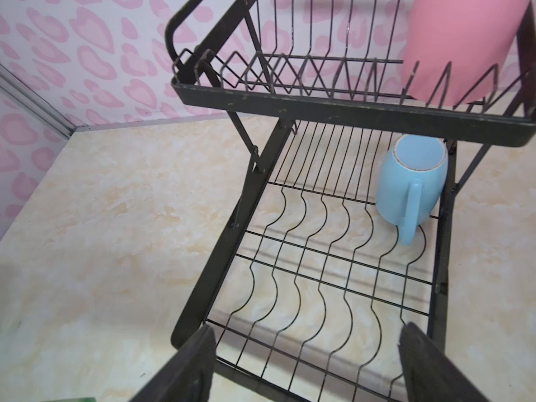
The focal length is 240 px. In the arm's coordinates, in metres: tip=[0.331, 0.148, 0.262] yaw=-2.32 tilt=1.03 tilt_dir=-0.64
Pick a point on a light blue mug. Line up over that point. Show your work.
Light blue mug: at (409, 186)
Spot straight below the gripper: (341, 353)
Offset right in the picture ≈ 0.095 m
Offset up in the picture ≈ 0.151 m
Picture right, in the arm's axes = (cos(yaw), sin(yaw)) = (cos(-2.32), sin(-2.32)) = (-0.681, -0.732)
Picture up, in the arm's axes = (-sin(yaw), cos(yaw)) = (0.732, -0.681)
Move = offset right × picture right + offset up × picture up = 0.095 × (-0.681, -0.732) + 0.151 × (0.732, -0.681) = (0.046, -0.172) m
Goal = tip + move = (0.331, 0.148) + (0.046, -0.172) = (0.377, -0.024) m
Length of the move = √(0.046² + (-0.172)²) = 0.178 m
Lined up before the move (within 0.02 m)? 0.178 ≥ 0.02, so no
